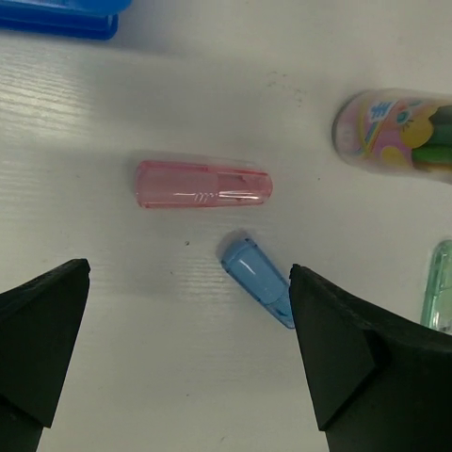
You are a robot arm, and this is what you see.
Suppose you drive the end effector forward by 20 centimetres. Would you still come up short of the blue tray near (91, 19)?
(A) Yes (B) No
B
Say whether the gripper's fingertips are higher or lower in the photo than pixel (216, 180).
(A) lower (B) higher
A
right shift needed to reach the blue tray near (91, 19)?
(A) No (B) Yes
A
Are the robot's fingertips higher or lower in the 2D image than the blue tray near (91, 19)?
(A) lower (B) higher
A
